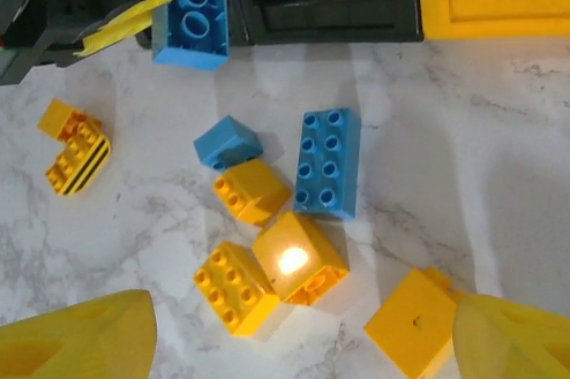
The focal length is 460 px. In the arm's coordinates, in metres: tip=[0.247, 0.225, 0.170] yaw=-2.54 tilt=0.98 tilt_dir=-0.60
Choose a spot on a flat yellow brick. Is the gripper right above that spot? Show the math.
Flat yellow brick: at (415, 324)
Where the gripper would land: (445, 340)
Gap right in the image ~ -0.011 m
Gap up in the image ~ 0.007 m
Image right, in the arm's axes = (cos(yaw), sin(yaw)) = (cos(-2.54), sin(-2.54)) = (-0.824, -0.566)
Image up, in the arm's axes = (-sin(yaw), cos(yaw)) = (0.566, -0.824)
Move = gap right * image right + gap up * image up = -0.011 * (-0.824, -0.566) + 0.007 * (0.566, -0.824) = (0.013, 0.000) m
New position = tip + move = (0.247, 0.225) + (0.013, 0.000) = (0.260, 0.225) m
Distance to move = sqrt(0.013**2 + 0.000**2) = 0.013 m
Lined up (within 0.02 m)? 0.013 < 0.02, so yes
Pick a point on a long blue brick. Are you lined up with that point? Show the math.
Long blue brick: at (328, 160)
Where the gripper would land: (445, 340)
Gap right in the image ~ -0.057 m
Gap up in the image ~ 0.097 m
Image right, in the arm's axes = (cos(yaw), sin(yaw)) = (cos(-2.54), sin(-2.54)) = (-0.824, -0.566)
Image up, in the arm's axes = (-sin(yaw), cos(yaw)) = (0.566, -0.824)
Move = gap right * image right + gap up * image up = -0.057 * (-0.824, -0.566) + 0.097 * (0.566, -0.824) = (0.102, -0.048) m
New position = tip + move = (0.247, 0.225) + (0.102, -0.048) = (0.349, 0.177) m
Distance to move = sqrt(0.102**2 + (-0.048)**2) = 0.113 m
Lined up (within 0.02 m)? 0.113 >= 0.02, so no
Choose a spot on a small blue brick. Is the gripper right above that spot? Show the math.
Small blue brick: at (227, 142)
Where the gripper would land: (445, 340)
Gap right in the image ~ -0.120 m
Gap up in the image ~ 0.118 m
Image right, in the arm's axes = (cos(yaw), sin(yaw)) = (cos(-2.54), sin(-2.54)) = (-0.824, -0.566)
Image up, in the arm's axes = (-sin(yaw), cos(yaw)) = (0.566, -0.824)
Move = gap right * image right + gap up * image up = -0.120 * (-0.824, -0.566) + 0.118 * (0.566, -0.824) = (0.166, -0.029) m
New position = tip + move = (0.247, 0.225) + (0.166, -0.029) = (0.413, 0.196) m
Distance to move = sqrt(0.166**2 + (-0.029)**2) = 0.169 m
Lined up (within 0.02 m)? 0.169 >= 0.02, so no
